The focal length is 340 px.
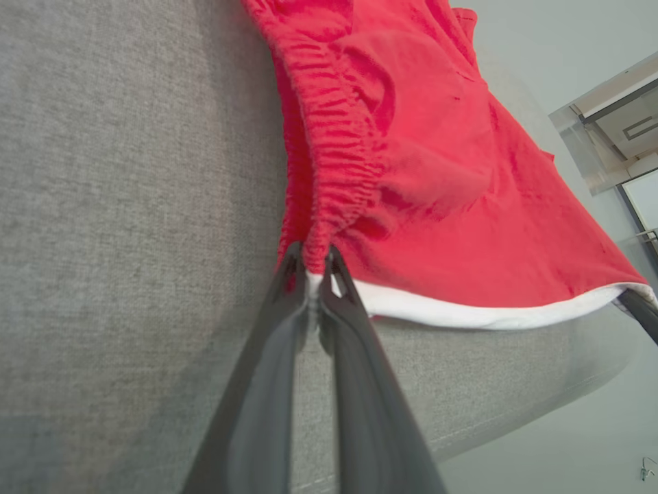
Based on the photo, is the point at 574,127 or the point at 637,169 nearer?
the point at 574,127

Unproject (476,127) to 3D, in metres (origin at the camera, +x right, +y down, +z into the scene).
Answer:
(0.097, -0.079, 0.227)

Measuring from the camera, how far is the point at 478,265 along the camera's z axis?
0.196 meters

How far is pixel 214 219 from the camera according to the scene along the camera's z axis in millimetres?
101

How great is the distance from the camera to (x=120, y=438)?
0.079 m

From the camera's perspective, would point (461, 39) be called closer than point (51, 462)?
No

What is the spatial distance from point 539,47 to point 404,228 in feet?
3.347

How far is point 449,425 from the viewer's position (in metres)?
0.172

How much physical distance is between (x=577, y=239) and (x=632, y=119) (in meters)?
4.743

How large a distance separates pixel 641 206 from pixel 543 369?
4010mm

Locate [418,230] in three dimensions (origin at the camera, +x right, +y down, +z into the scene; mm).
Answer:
(43, -8, 165)

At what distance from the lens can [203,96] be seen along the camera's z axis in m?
0.108

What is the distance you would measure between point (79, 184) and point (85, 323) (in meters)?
0.035

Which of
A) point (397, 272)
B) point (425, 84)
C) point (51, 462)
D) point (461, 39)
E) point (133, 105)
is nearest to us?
point (51, 462)

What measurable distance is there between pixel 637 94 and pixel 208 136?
15.809 ft

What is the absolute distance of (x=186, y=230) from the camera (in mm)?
95

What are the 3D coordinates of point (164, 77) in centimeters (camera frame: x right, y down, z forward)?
(-5.2, -5.4, 10.0)

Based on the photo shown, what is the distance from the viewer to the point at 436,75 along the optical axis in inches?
7.39

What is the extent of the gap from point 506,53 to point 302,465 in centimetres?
106.2

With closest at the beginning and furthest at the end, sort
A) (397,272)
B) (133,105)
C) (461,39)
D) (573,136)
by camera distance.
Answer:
(133,105), (397,272), (461,39), (573,136)

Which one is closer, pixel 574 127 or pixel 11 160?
pixel 11 160

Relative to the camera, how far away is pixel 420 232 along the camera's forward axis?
0.166 m

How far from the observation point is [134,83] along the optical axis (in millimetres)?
93
